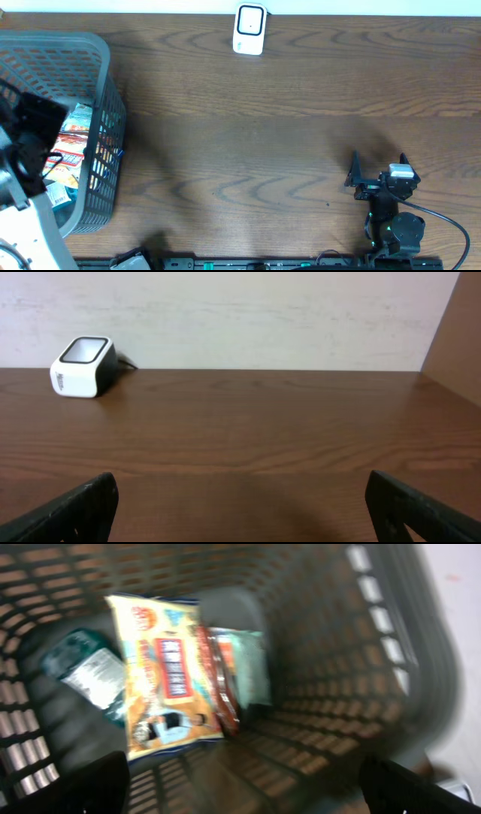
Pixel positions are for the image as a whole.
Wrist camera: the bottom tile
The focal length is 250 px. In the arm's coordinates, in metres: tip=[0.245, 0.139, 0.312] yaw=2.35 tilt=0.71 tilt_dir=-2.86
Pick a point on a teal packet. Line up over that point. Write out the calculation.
Teal packet: at (79, 667)
Spot straight below the gripper: (171, 731)
Gap right in the image ≈ -0.114 m
Gap up in the image ≈ 0.079 m
Image right, in the arm's axes = (cos(yaw), sin(yaw)) = (cos(2.35), sin(2.35)) = (-0.703, 0.711)
Image up, in the arm's axes = (-sin(yaw), cos(yaw)) = (-0.711, -0.703)
Move = gap right × image right + gap up × image up = -0.114 × (-0.703, 0.711) + 0.079 × (-0.711, -0.703) = (0.024, -0.137) m
Goal = tip + move = (0.245, 0.139) + (0.024, -0.137) = (0.269, 0.002) m
Distance to move = √(0.024² + (-0.137)²) = 0.139 m
Lined up before the move (within 0.02 m)? 0.139 ≥ 0.02, so no
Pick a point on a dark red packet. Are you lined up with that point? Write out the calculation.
Dark red packet: at (224, 697)
Spot straight below the gripper: (171, 731)
Gap right in the image ≈ 0.077 m
Gap up in the image ≈ 0.049 m
Image right, in the arm's axes = (cos(yaw), sin(yaw)) = (cos(2.35), sin(2.35)) = (-0.703, 0.711)
Image up, in the arm's axes = (-sin(yaw), cos(yaw)) = (-0.711, -0.703)
Move = gap right × image right + gap up × image up = 0.077 × (-0.703, 0.711) + 0.049 × (-0.711, -0.703) = (-0.089, 0.020) m
Goal = tip + move = (0.245, 0.139) + (-0.089, 0.020) = (0.156, 0.159) m
Distance to move = √((-0.089)² + 0.020²) = 0.091 m
Lined up (within 0.02 m)? 0.091 ≥ 0.02, so no
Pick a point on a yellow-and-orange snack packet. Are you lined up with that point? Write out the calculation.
Yellow-and-orange snack packet: at (167, 675)
Spot straight below the gripper: (171, 731)
Gap right in the image ≈ -0.008 m
Gap up in the image ≈ 0.072 m
Image right, in the arm's axes = (cos(yaw), sin(yaw)) = (cos(2.35), sin(2.35)) = (-0.703, 0.711)
Image up, in the arm's axes = (-sin(yaw), cos(yaw)) = (-0.711, -0.703)
Move = gap right × image right + gap up × image up = -0.008 × (-0.703, 0.711) + 0.072 × (-0.711, -0.703) = (-0.046, -0.056) m
Goal = tip + move = (0.245, 0.139) + (-0.046, -0.056) = (0.199, 0.083) m
Distance to move = √((-0.046)² + (-0.056)²) = 0.072 m
Lined up (within 0.02 m)? 0.072 ≥ 0.02, so no
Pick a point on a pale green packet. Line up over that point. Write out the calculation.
Pale green packet: at (252, 667)
Spot straight below the gripper: (171, 731)
Gap right in the image ≈ 0.125 m
Gap up in the image ≈ 0.099 m
Image right, in the arm's axes = (cos(yaw), sin(yaw)) = (cos(2.35), sin(2.35)) = (-0.703, 0.711)
Image up, in the arm's axes = (-sin(yaw), cos(yaw)) = (-0.711, -0.703)
Move = gap right × image right + gap up × image up = 0.125 × (-0.703, 0.711) + 0.099 × (-0.711, -0.703) = (-0.158, 0.019) m
Goal = tip + move = (0.245, 0.139) + (-0.158, 0.019) = (0.087, 0.158) m
Distance to move = √((-0.158)² + 0.019²) = 0.159 m
Lined up before the move (within 0.02 m)? 0.159 ≥ 0.02, so no
